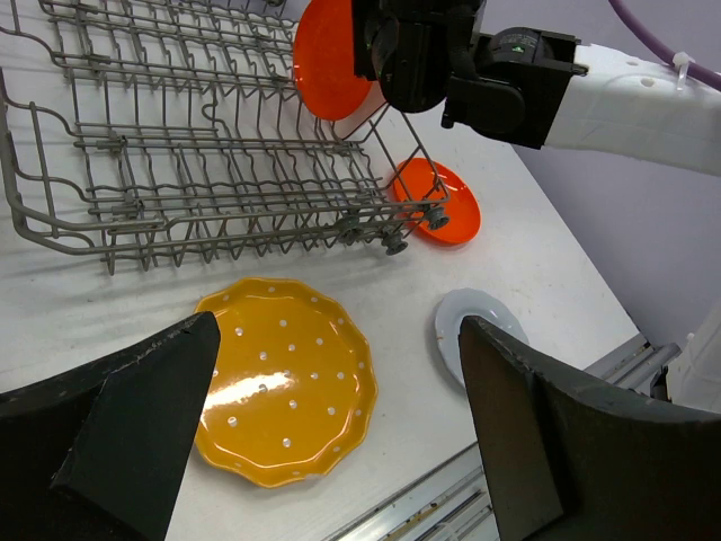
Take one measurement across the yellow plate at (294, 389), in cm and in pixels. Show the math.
True size ~ 19.0 cm
Edge pixels: (286, 280), (286, 482)
Size in the image = 482 - 280 = 202 px
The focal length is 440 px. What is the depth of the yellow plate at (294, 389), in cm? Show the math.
Depth = focal length * true size / size in the image = 440 * 19.0 / 202 = 41.4 cm
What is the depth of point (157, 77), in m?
0.537
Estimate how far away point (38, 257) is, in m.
0.380
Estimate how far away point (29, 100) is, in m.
0.446
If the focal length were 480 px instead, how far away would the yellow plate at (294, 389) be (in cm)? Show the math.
Depth = focal length * true size / size in the image = 480 * 19.0 / 202 = 45.1 cm
